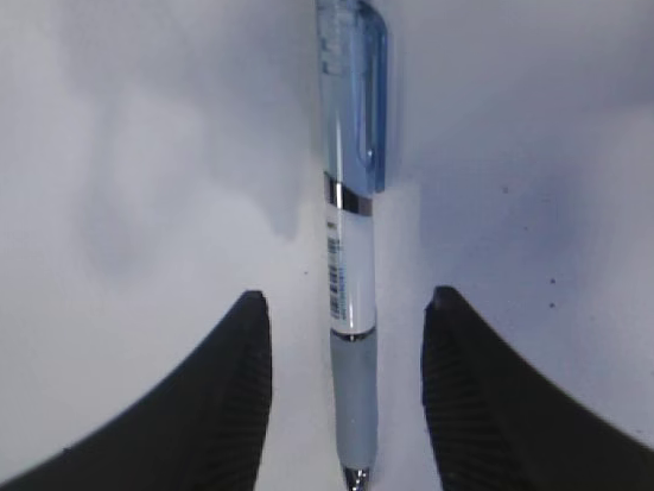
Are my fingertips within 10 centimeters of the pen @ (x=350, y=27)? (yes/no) yes
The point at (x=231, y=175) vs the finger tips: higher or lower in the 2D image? higher
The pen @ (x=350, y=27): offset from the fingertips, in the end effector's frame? right 0.2 centimeters; up 5.1 centimeters; forward 3.0 centimeters
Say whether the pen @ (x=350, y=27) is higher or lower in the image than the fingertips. higher
